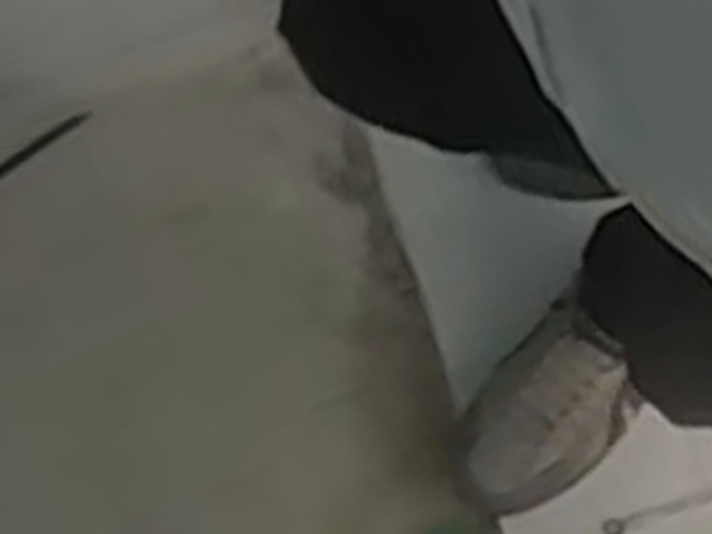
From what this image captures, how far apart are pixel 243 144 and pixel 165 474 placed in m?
0.284

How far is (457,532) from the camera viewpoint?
1.360 m

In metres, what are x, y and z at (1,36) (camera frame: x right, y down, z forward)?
(-0.258, -0.167, 1.208)

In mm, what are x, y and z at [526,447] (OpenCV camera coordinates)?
(133, 142, 1293)

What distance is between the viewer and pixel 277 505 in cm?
137.0

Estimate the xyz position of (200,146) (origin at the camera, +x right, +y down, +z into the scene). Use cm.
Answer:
(-13.1, -10.1, 139.7)

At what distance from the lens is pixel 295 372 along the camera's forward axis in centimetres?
138.7

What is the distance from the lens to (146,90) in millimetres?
1412

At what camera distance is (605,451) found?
1.308 meters

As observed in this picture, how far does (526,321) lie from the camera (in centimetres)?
134.5

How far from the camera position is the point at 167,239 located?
138.1cm

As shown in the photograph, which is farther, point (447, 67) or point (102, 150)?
point (102, 150)

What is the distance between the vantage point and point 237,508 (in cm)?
136.5

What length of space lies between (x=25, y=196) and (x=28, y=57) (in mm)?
157

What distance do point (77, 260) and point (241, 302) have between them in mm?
140

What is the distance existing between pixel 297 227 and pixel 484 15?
68.5 centimetres

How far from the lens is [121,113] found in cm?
140.8

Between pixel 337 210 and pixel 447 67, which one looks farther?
pixel 337 210

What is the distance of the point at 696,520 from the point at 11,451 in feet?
1.820

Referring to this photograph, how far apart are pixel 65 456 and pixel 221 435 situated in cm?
12.8
